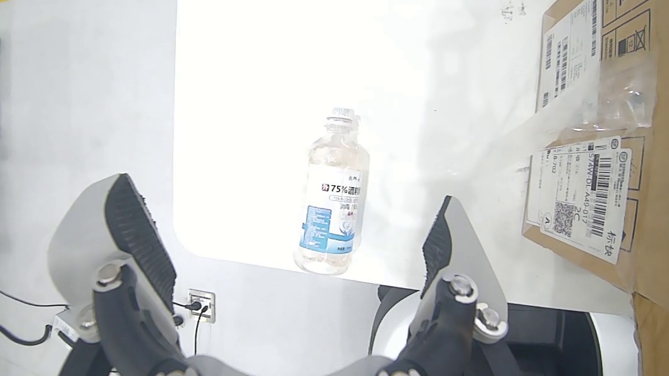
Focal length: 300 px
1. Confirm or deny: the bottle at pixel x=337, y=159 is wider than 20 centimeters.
No.
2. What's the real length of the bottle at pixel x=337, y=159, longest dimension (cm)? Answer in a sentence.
Tip to tip, the bottle at pixel x=337, y=159 measures about 17.8 centimeters.
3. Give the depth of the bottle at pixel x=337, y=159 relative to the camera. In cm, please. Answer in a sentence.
From the viewpoint of this photo, the bottle at pixel x=337, y=159 is 31.2 centimeters away.
